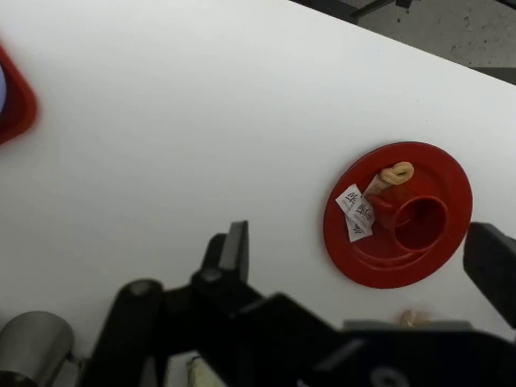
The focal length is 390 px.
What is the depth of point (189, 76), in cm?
54.4
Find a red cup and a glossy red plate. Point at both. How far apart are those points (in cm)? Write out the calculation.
Red cup: at (421, 224), depth ≈ 65.8 cm
Glossy red plate: at (387, 276), depth ≈ 68.6 cm
Difference in the image plane ≈ 10.4 cm
Depth difference = 68.6 − 65.8 = 2.8 cm
Straight-line distance = √(difference in the image plane² + depth difference²) = √(10.4² + 2.8²) = 10.8 cm
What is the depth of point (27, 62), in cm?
50.9
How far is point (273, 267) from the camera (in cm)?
65.1
